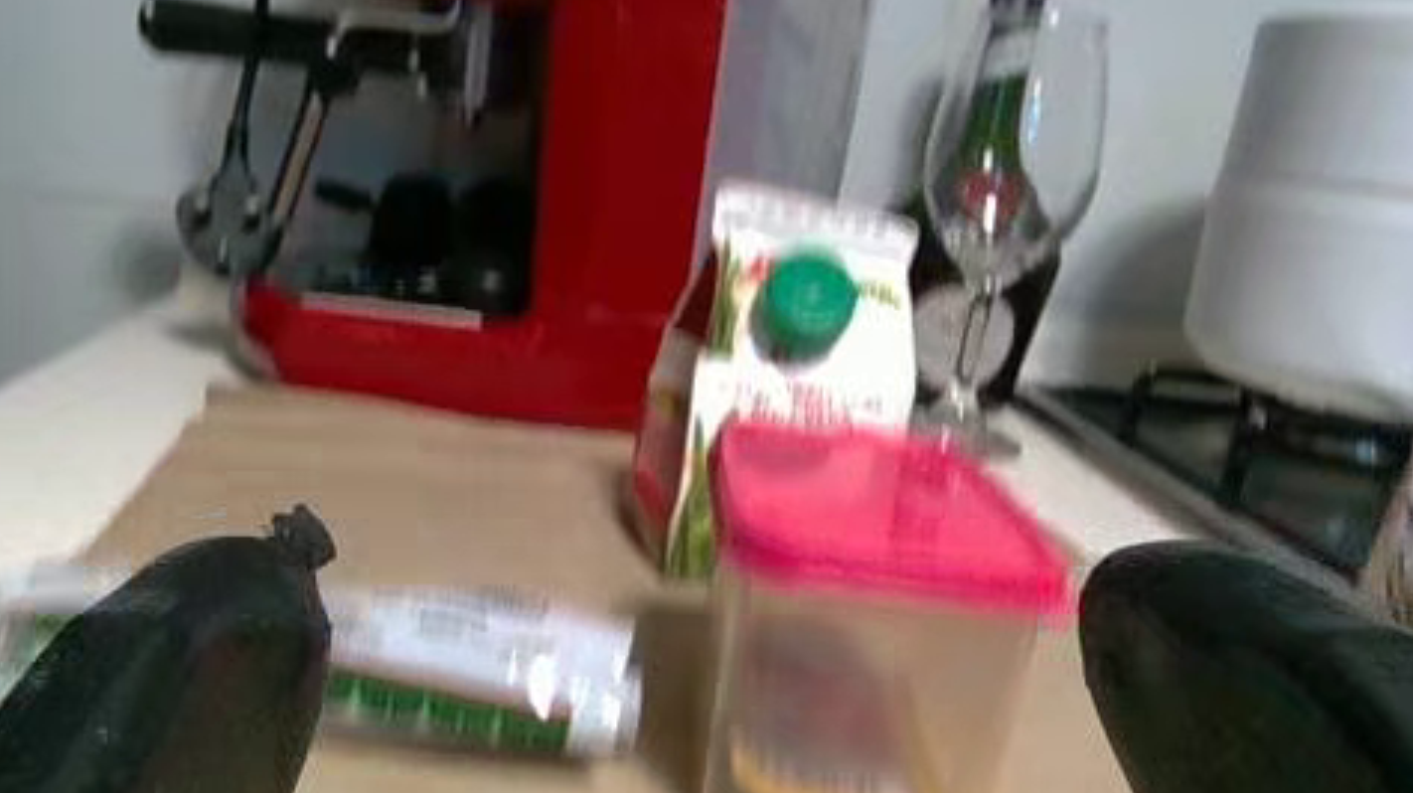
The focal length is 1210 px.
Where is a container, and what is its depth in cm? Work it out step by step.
Location: (889, 588)
Edges: (718, 635), (1027, 658)
Span in pixels = sqrt((1027 - 718)^2 + (658 - 635)^2) = 310 px
Physical span ≈ 5.1 cm
Distance = focal length * physical span / span in pixels = 1210 * 5.1 / 310 = 19.9 cm
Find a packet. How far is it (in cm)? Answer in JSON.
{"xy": [791, 329], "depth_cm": 32.6}
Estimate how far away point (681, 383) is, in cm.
35.0
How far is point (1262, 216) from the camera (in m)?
0.52
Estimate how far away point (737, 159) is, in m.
0.47
